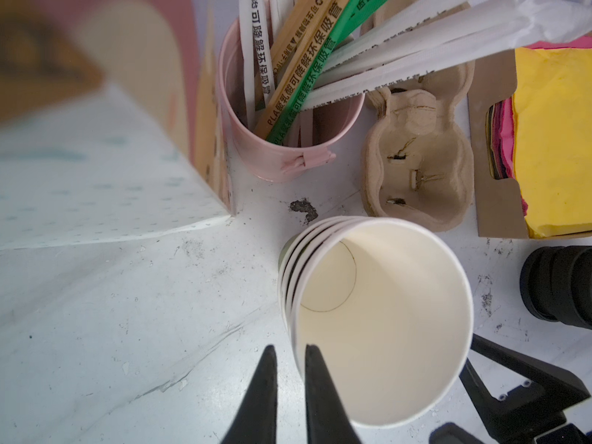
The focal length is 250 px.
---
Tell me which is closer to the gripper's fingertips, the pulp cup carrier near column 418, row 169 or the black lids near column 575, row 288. pulp cup carrier
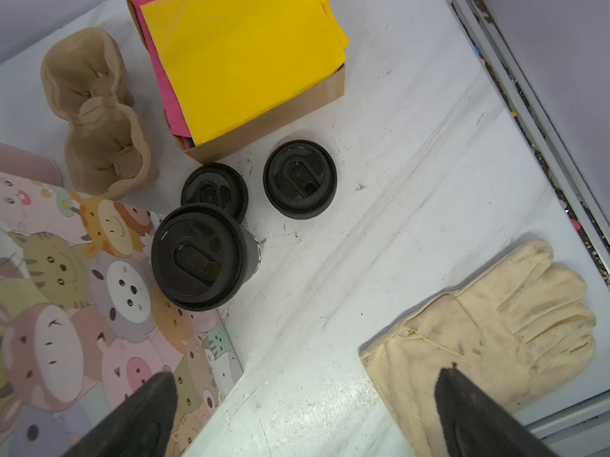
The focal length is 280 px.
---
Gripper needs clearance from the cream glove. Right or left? left
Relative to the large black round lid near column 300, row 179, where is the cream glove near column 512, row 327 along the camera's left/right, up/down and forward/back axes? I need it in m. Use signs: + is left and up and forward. [-0.231, -0.155, -0.021]
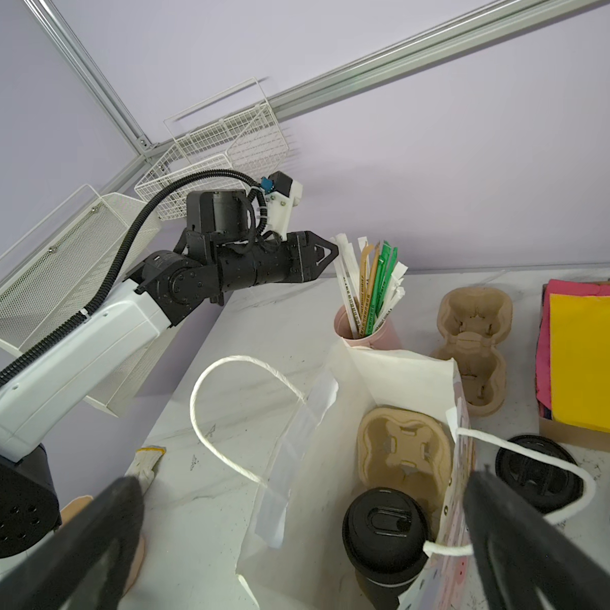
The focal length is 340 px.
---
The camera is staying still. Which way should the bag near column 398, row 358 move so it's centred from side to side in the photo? left
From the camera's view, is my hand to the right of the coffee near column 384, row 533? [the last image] nope
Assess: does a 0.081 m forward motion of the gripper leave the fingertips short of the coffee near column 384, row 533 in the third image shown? yep
